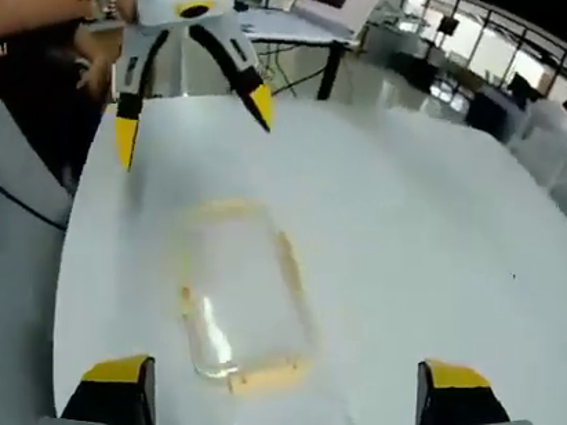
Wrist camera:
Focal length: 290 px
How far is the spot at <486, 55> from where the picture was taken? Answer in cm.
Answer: Roughly 377.8 cm.
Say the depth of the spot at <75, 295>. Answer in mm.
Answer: I'd estimate 215 mm.
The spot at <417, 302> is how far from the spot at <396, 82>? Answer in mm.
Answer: They're about 4403 mm apart.
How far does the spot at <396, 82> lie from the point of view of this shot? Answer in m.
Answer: Approximately 3.854 m.
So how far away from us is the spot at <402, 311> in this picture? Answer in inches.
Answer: 10.9 in, roughly.
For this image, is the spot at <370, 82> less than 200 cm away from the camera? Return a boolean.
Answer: false
